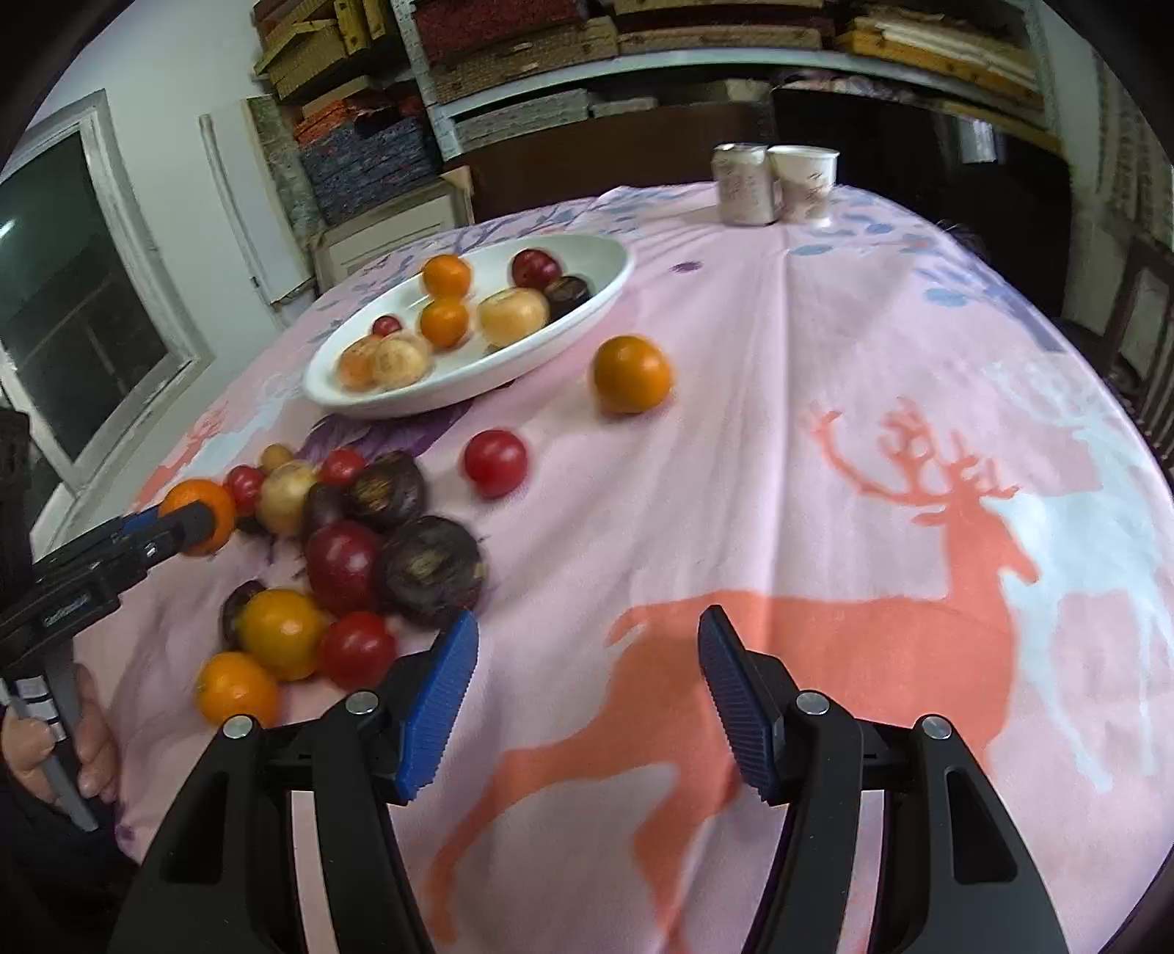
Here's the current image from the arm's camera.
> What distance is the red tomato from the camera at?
182 millimeters
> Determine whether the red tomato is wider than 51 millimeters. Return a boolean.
false
